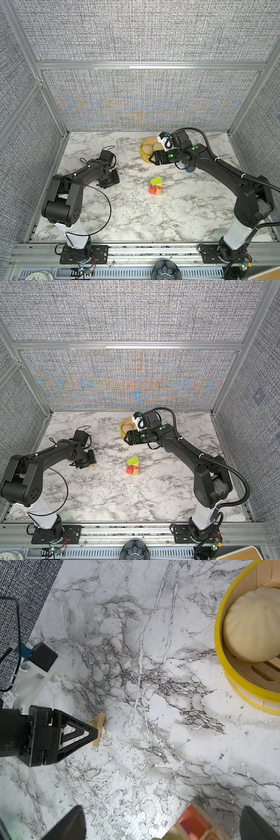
[INFO] the tan slab seen at x=99, y=727 depth value: 35.6 cm.
[INFO] the tower seen at x=197, y=829 distance to camera: 21.2 cm.
[INFO] the spot at pixel x=72, y=673 distance to camera: 43.6 cm.
[INFO] line length the spot at pixel x=238, y=804 to the tan slab seen at x=99, y=727: 24.5 cm.
[INFO] depth reading for the spot at pixel x=217, y=750: 24.5 cm.
[INFO] the spot at pixel x=238, y=804 or the spot at pixel x=85, y=633 nearer camera: The spot at pixel x=238, y=804.
[INFO] measured depth of the spot at pixel x=78, y=638: 44.9 cm.
